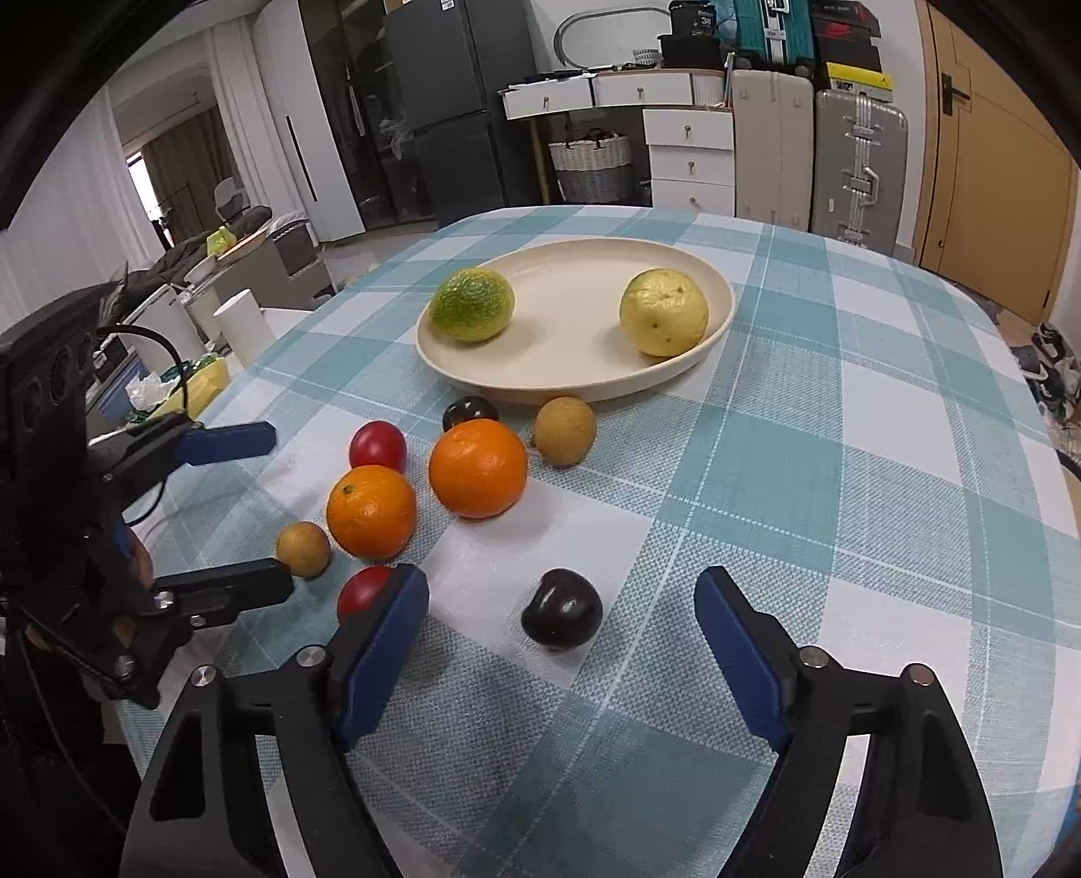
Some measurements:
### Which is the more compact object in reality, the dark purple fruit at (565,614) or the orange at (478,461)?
the dark purple fruit

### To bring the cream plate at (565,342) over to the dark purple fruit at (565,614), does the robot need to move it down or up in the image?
down

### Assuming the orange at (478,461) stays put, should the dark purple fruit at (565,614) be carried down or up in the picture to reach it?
up

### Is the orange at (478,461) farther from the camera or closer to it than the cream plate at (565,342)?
closer

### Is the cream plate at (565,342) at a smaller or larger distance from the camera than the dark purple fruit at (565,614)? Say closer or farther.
farther

